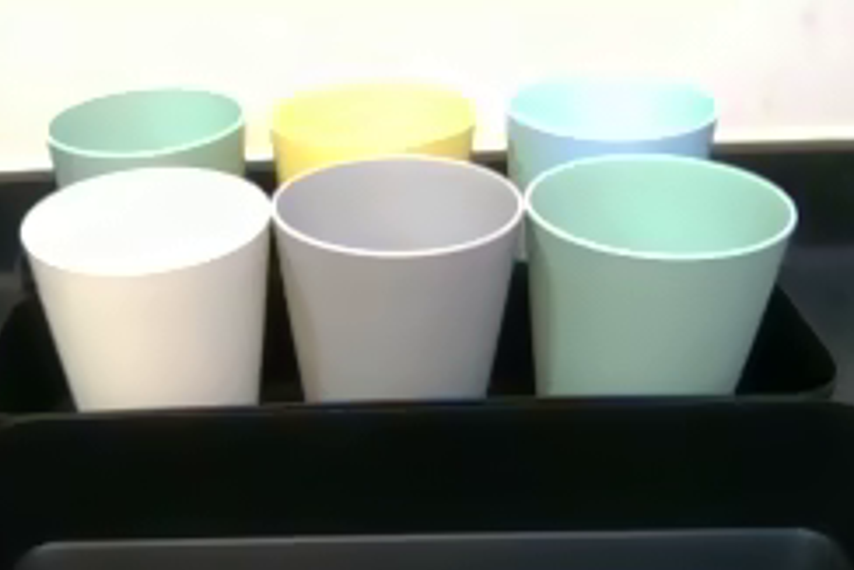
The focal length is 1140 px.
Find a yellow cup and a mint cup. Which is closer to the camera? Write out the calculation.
Yellow cup: pixel (376, 120), depth ≈ 41.6 cm
Mint cup: pixel (610, 302), depth ≈ 31.2 cm
Depths: 31.2 < 41.6
Closer to the camera: mint cup
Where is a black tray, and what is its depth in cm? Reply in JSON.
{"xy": [540, 561], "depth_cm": 32.5}
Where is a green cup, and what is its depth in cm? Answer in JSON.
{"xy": [141, 124], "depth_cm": 42.5}
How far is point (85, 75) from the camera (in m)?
0.462
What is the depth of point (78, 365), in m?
0.343
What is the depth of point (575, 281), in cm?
31.3
